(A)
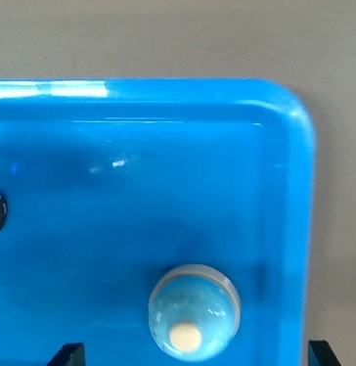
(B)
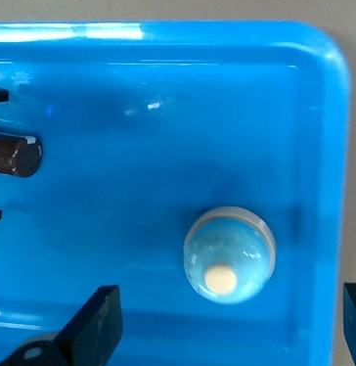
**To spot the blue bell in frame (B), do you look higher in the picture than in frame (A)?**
Yes

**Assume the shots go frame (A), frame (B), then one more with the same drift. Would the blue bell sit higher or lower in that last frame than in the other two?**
Higher

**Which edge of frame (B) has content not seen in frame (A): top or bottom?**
Bottom

